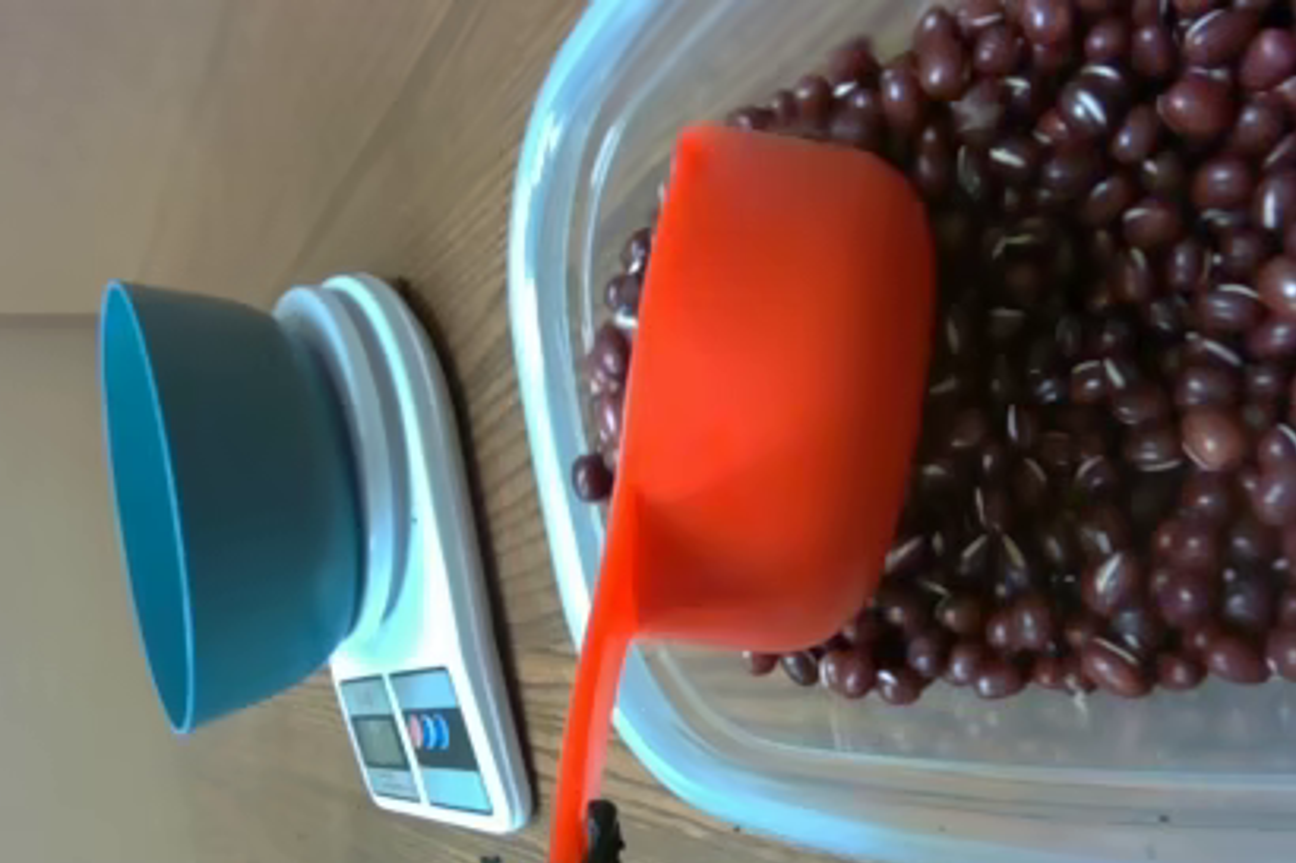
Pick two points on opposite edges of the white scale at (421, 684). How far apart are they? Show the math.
Real size: about 21.2 cm
Edges: (339, 276), (449, 822)
Size in pixels = sqrt((449 - 339)^2 + (822 - 276)^2) = 557 px
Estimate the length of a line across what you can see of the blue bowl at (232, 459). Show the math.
Real size: about 13.9 cm
Edges: (207, 298), (264, 698)
Size in pixels = sqrt((264 - 207)^2 + (698 - 298)^2) = 404 px
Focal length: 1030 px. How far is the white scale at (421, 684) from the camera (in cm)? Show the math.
Depth = focal length * real size / size in pixels = 1030 * 21.2 / 557 = 39.2 cm
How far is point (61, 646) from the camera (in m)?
1.064
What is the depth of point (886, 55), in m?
0.142
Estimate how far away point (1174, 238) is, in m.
0.125
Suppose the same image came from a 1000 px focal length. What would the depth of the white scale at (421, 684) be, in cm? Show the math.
Depth = focal length * real size / size in pixels = 1000 * 21.2 / 557 = 38.1 cm
